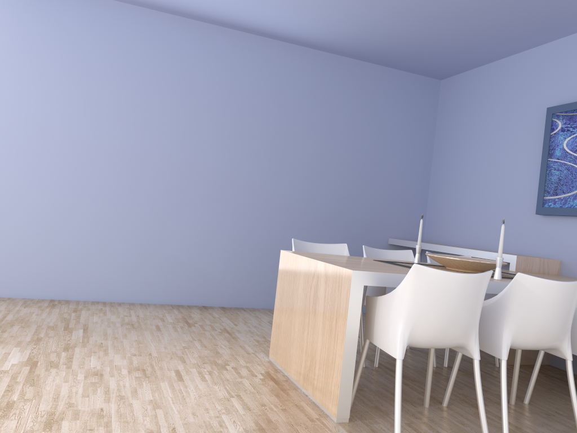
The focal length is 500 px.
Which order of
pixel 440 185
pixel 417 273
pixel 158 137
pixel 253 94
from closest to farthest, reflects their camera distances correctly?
pixel 417 273 → pixel 158 137 → pixel 253 94 → pixel 440 185

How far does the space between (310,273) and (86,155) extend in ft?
8.72

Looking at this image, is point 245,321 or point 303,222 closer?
point 245,321

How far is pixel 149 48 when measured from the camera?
458 centimetres

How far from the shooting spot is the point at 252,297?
5008 mm

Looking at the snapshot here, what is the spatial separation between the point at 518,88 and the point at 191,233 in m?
3.33

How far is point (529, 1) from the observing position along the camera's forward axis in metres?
3.64

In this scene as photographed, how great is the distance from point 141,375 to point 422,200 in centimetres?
392

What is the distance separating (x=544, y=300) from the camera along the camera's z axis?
2.40 meters

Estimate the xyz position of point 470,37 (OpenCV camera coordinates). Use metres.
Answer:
(1.61, -1.58, 4.41)

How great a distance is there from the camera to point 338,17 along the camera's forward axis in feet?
14.1

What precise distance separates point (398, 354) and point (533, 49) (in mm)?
3556

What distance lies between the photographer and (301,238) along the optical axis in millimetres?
5173

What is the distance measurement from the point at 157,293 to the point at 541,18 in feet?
13.1

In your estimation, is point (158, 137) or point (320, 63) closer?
point (158, 137)

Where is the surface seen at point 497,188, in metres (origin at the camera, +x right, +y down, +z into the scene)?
(1.98, -0.27, 4.72)

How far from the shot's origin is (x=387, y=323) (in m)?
2.30

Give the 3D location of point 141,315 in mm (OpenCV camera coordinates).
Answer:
(-1215, 818, 4135)

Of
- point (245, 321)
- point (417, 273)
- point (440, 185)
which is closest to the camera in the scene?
point (417, 273)

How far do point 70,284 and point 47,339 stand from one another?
133cm

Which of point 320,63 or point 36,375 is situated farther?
point 320,63

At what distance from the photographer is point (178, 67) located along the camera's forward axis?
4682mm

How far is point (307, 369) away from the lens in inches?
106
